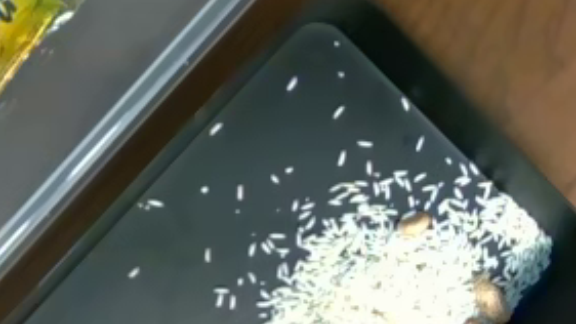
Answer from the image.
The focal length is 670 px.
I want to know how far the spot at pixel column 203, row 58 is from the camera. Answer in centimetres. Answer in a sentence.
From where the picture was taken, the spot at pixel column 203, row 58 is about 28.3 centimetres away.
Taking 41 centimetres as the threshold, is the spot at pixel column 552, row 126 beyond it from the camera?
No.
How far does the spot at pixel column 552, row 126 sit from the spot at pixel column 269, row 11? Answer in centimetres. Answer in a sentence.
In the real scene, the spot at pixel column 269, row 11 and the spot at pixel column 552, row 126 are separated by 14.6 centimetres, point to point.
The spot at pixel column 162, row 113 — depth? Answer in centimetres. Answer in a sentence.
The range from the camera to the spot at pixel column 162, row 113 is 28.4 centimetres.
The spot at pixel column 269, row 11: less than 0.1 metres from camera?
No.
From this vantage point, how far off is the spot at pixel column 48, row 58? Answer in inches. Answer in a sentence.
From where the picture was taken, the spot at pixel column 48, row 58 is about 10.8 inches away.
